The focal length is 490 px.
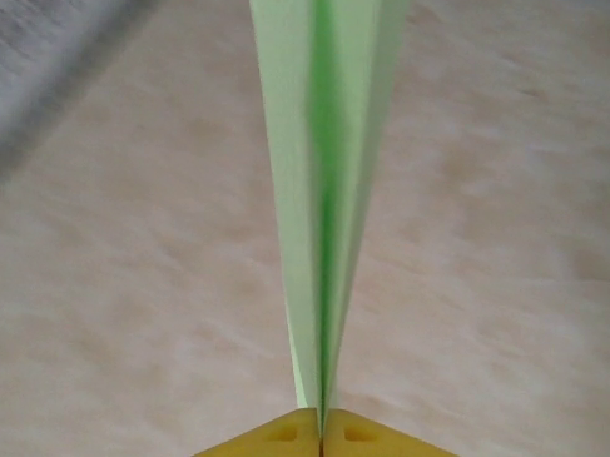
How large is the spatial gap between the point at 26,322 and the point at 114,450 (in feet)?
0.572

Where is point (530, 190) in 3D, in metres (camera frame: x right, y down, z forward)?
(0.180, -0.030, 0.390)

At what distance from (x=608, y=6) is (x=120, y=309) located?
528mm

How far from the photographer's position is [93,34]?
701 millimetres

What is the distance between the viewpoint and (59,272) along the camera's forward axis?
0.504 meters

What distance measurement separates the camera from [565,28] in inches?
17.81

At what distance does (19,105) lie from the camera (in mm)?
655

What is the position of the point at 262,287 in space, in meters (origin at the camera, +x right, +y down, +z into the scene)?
(-0.037, 0.051, 0.424)

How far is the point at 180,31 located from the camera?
629mm

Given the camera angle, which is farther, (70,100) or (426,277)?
(70,100)

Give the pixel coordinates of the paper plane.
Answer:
(327, 132)

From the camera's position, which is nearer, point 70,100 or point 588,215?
point 588,215

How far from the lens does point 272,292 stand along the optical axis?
1.376 ft

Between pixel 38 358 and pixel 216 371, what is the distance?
0.188 metres

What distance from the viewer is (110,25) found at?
70.5 cm

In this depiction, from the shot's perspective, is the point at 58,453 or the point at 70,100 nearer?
the point at 58,453

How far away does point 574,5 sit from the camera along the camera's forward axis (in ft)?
1.514

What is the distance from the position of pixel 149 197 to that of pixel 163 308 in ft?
0.425
